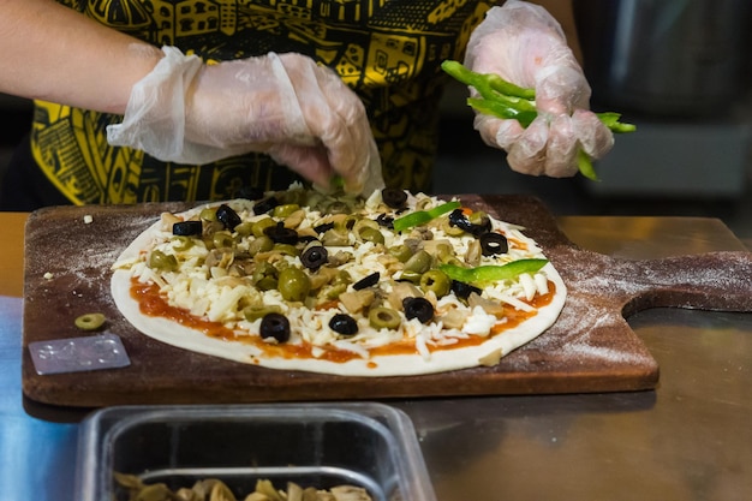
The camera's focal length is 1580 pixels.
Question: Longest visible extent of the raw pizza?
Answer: About 28.0 centimetres

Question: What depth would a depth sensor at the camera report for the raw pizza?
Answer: About 98.0 centimetres

